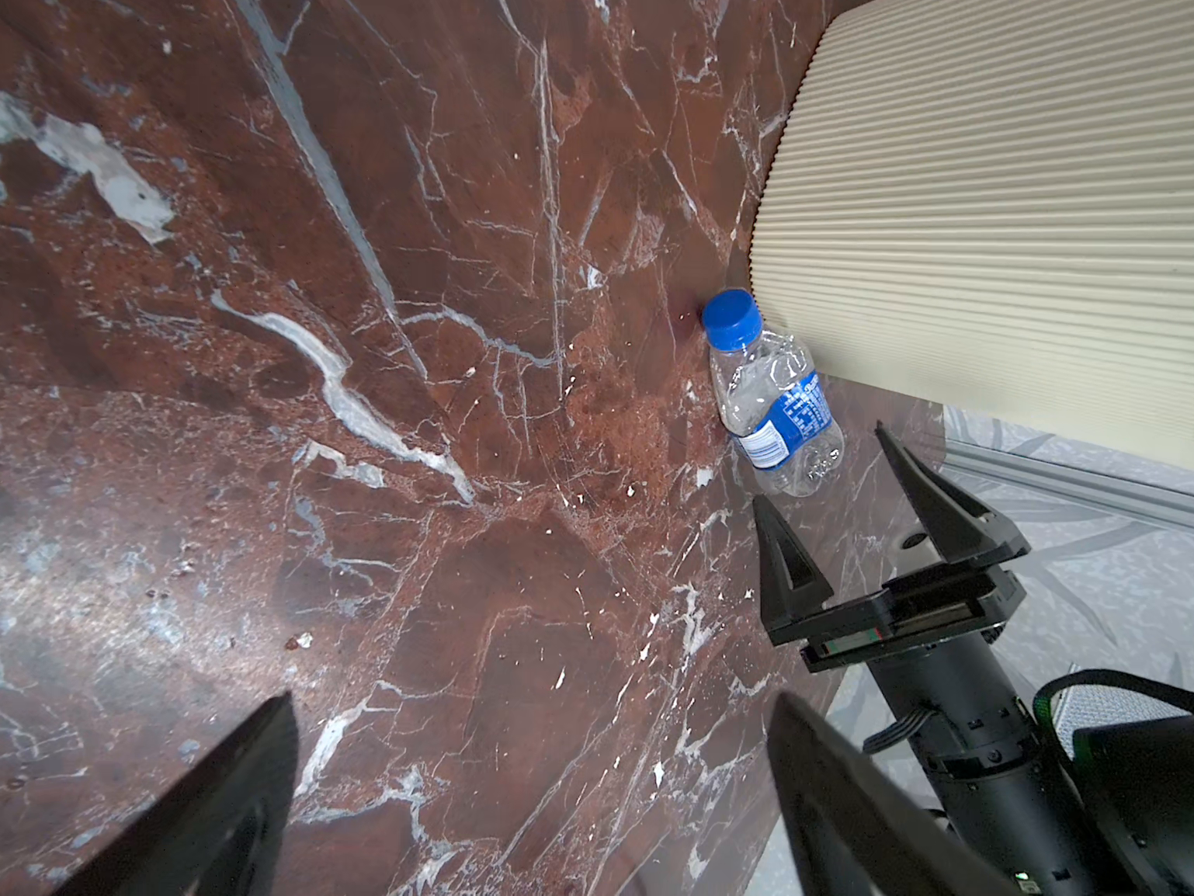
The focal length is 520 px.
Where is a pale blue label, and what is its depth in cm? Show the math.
Pixel: (800, 418)
Endpoints: (748, 456), (823, 395)
Size in pixels = √((823 - 748)² + (456 - 395)²) = 97 px
Physical size ≈ 5.9 cm
Depth = focal length × physical size / size in pixels = 520 × 5.9 / 97 = 31.6 cm
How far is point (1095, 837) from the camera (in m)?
0.231
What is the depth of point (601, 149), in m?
0.240
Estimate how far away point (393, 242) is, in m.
0.190
